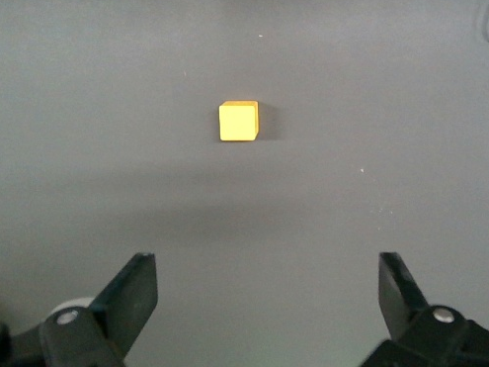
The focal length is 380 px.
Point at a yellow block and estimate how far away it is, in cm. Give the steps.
Pixel: (237, 115)
Endpoints: (219, 121), (258, 121)
Size in the image = 258 − 219 = 39 px
Physical size ≈ 5.3 cm
Distance from the camera = focal length × physical size / size in the image = 380 × 5.3 / 39 = 51.6 cm
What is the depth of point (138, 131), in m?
0.599
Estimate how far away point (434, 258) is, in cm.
62.6
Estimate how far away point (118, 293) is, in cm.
11.9
